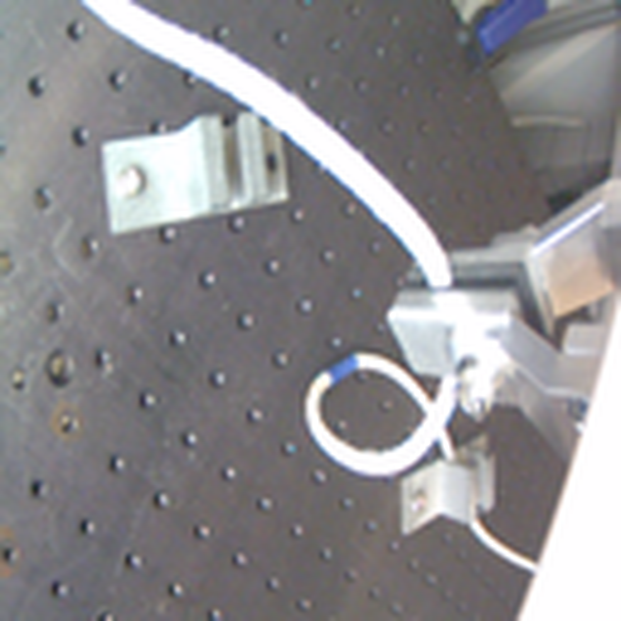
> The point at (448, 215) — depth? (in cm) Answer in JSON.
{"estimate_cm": 33.4}
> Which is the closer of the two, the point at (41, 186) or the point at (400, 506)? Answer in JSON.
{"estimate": "point at (41, 186)"}
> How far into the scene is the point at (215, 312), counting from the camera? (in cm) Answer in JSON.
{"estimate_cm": 23.6}
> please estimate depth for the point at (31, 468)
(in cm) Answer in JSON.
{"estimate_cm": 18.6}
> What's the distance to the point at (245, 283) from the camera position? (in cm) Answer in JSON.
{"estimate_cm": 24.4}
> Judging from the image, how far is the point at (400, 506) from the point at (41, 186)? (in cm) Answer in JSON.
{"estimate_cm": 24.9}
